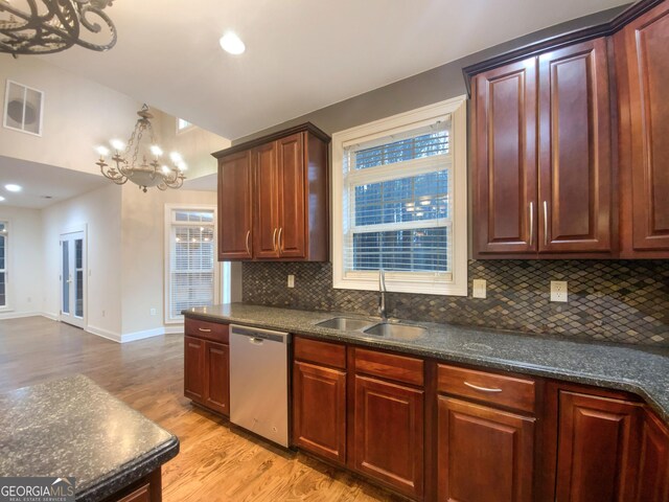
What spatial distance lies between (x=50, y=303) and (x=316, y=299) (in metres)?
8.25

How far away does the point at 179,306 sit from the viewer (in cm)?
554

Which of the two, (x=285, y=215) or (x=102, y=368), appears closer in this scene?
(x=285, y=215)

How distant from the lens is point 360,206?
2541mm

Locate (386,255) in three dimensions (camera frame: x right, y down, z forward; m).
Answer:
(0.44, 0.04, 2.40)

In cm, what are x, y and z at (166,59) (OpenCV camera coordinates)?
(-121, -139, 205)

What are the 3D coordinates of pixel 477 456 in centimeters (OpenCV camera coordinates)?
(69, 100, 137)

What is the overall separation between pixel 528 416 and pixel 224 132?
3622 mm

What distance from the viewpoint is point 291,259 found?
2508 millimetres

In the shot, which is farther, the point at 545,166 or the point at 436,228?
the point at 436,228

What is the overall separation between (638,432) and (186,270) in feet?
19.9

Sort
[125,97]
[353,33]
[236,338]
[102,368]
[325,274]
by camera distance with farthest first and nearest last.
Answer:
[125,97], [102,368], [325,274], [236,338], [353,33]

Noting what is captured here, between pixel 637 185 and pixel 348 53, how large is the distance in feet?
6.08

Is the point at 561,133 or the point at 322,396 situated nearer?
the point at 561,133

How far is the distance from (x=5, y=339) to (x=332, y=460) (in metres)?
6.84

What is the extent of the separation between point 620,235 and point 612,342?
2.06 feet

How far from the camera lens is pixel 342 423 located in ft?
5.84

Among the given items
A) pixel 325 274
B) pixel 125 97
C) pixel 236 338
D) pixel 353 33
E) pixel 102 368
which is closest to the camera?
pixel 353 33

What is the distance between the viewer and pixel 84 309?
5.81 metres

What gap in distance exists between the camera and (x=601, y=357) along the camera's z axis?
1334 mm

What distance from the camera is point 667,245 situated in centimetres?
122

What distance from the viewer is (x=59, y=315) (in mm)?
6738

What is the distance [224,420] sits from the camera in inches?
99.7
